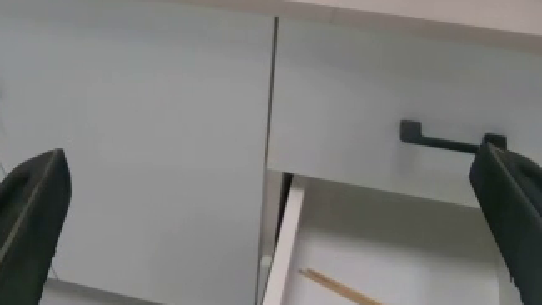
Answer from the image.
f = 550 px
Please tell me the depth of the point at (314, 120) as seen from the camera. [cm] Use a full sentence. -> The depth at the point at (314, 120) is 60.9 cm.
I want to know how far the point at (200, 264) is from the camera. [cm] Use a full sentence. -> Seen from the camera, the point at (200, 264) lies at a depth of 88.3 cm.
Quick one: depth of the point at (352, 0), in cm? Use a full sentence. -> Seen from the camera, the point at (352, 0) lies at a depth of 49.3 cm.
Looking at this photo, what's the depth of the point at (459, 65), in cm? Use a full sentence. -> The distance between the lens and the point at (459, 65) is 52.4 cm.
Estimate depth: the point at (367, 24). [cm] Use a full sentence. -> The point at (367, 24) sits 49.1 cm from the camera.
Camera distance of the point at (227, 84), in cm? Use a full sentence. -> The point at (227, 84) sits 59.2 cm from the camera.
